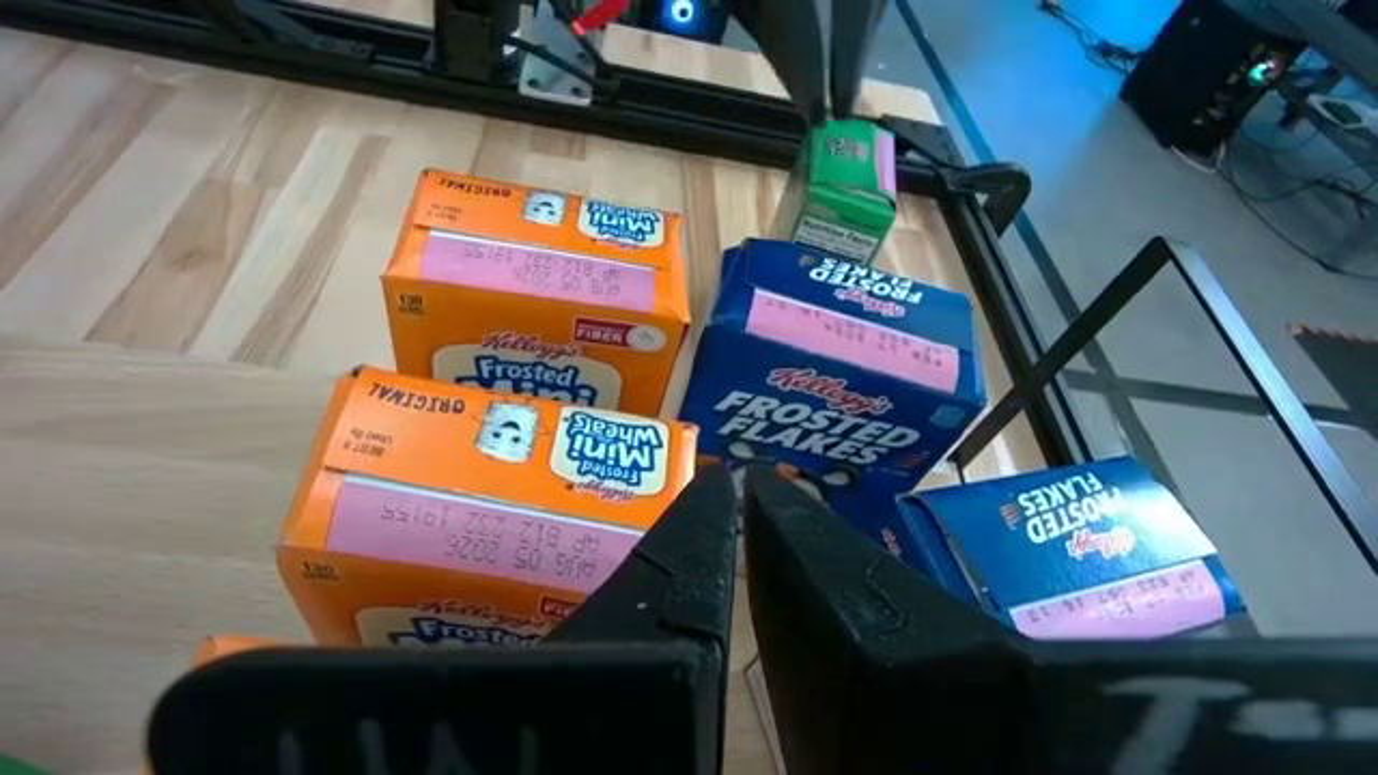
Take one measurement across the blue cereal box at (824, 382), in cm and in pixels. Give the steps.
Actual size: about 7.4 cm
Edge pixels: (699, 344), (967, 425)
Size in pixels = sqrt((967 - 699)^2 + (425 - 344)^2) = 280 px
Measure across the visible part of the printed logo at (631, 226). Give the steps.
Actual size: about 2.2 cm
Edge pixels: (579, 217), (664, 232)
Size in pixels = sqrt((664 - 579)^2 + (232 - 217)^2) = 86 px
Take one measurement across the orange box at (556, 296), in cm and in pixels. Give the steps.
Actual size: about 7.1 cm
Edge pixels: (390, 267), (691, 320)
Size in pixels = sqrt((691 - 390)^2 + (320 - 267)^2) = 306 px
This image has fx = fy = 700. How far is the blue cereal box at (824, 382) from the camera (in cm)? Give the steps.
Depth = focal length * actual size / size in pixels = 700 * 7.4 / 280 = 18.5 cm
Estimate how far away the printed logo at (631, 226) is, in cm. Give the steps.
Depth = focal length * actual size / size in pixels = 700 * 2.2 / 86 = 17.9 cm
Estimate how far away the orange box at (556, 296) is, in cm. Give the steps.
Depth = focal length * actual size / size in pixels = 700 * 7.1 / 306 = 16.2 cm
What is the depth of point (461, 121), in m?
0.484
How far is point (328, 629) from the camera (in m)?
0.131
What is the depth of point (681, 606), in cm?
6.4
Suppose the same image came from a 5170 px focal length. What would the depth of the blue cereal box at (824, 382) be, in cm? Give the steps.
Depth = focal length * actual size / size in pixels = 5170 * 7.4 / 280 = 136.6 cm
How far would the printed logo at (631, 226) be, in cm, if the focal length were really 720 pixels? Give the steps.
Depth = focal length * actual size / size in pixels = 720 * 2.2 / 86 = 18.4 cm
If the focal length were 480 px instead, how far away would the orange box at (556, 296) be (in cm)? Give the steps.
Depth = focal length * actual size / size in pixels = 480 * 7.1 / 306 = 11.1 cm
